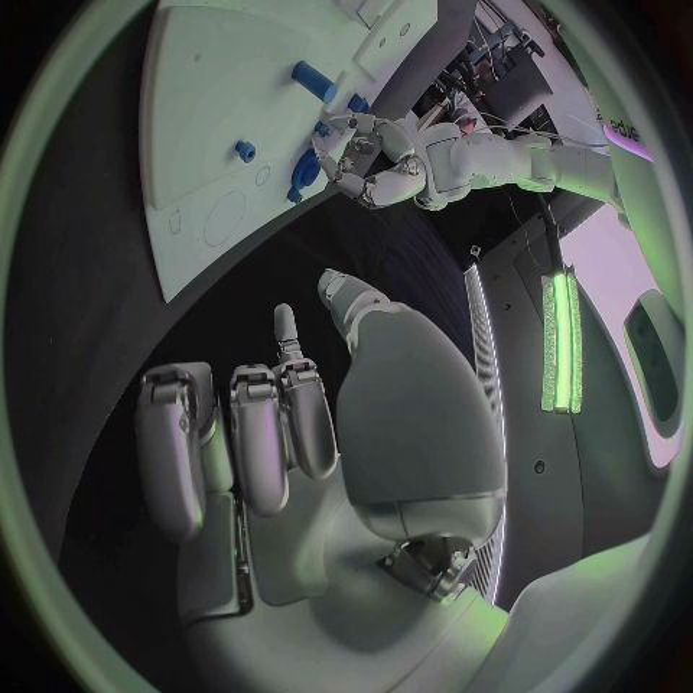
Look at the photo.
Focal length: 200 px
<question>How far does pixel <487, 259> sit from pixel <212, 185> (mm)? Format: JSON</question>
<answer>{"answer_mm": 3572}</answer>
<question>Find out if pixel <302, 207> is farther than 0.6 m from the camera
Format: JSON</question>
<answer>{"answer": false}</answer>
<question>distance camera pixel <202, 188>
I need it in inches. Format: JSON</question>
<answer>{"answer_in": 4.9}</answer>
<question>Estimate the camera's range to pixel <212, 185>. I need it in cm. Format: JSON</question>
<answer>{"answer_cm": 13.4}</answer>
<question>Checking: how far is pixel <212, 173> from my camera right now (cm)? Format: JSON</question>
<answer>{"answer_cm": 12.5}</answer>
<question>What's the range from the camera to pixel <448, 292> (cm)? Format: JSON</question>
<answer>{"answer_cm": 195.2}</answer>
